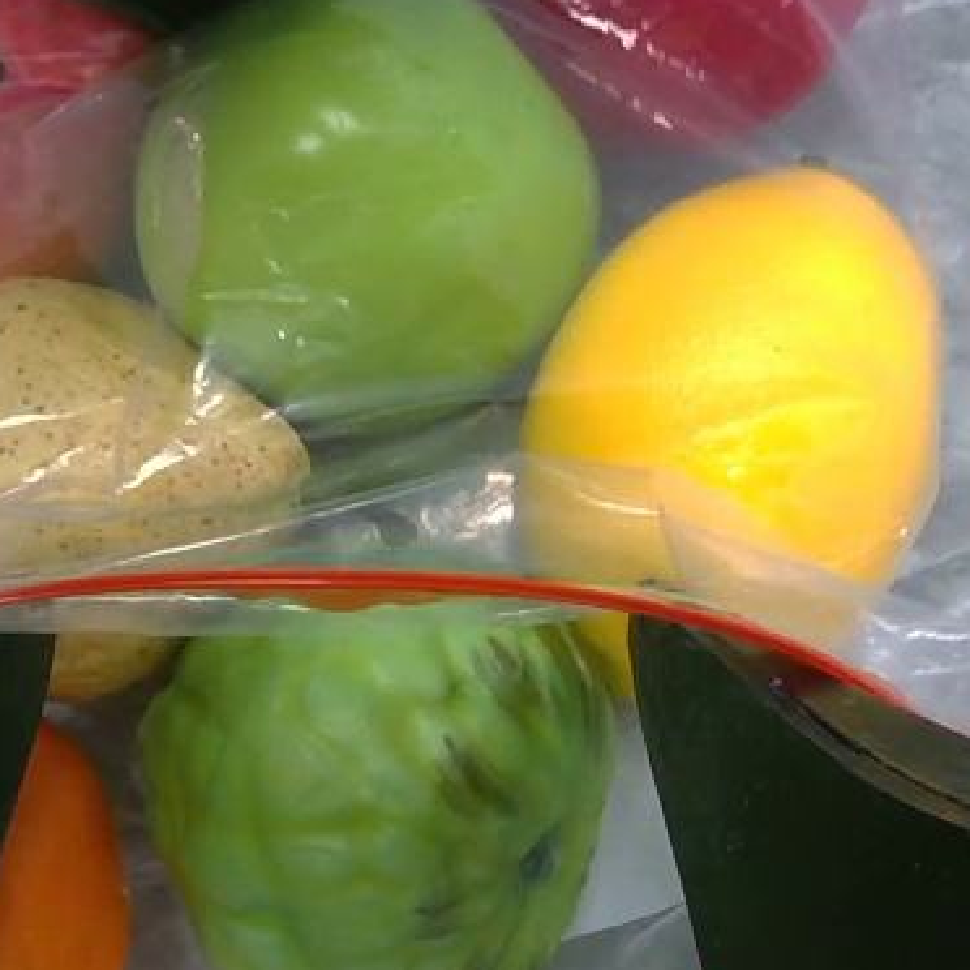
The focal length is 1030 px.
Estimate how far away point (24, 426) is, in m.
0.151
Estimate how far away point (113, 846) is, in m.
0.170
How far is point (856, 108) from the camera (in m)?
0.222
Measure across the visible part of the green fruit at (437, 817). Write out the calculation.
Real span ~ 6.6 cm
Edge pixels: (161, 851), (604, 797)
Apparent span = sqrt((604 - 161)**2 + (851 - 797)**2) = 446 px
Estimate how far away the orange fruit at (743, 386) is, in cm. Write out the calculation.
Real span ~ 5.8 cm
Edge pixels: (553, 338), (934, 435)
Apparent span = sqrt((934 - 553)**2 + (435 - 338)**2) = 393 px
Distance from the camera = focal length * real span / apparent span = 1030 * 5.8 / 393 = 15.2 cm
